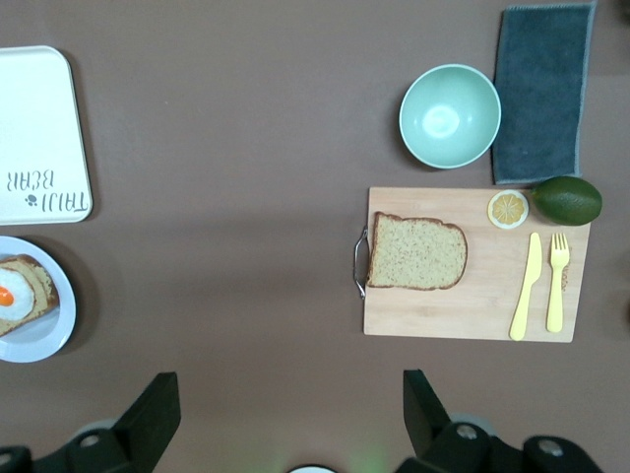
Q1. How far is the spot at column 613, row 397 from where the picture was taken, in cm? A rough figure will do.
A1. 61 cm

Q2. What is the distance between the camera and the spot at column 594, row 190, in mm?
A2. 496 mm

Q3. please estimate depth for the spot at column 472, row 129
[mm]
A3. 535 mm

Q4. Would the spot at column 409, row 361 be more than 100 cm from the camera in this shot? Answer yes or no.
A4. No

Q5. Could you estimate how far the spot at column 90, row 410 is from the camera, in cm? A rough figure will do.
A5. 69 cm

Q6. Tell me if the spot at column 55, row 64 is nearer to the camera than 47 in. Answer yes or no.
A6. Yes

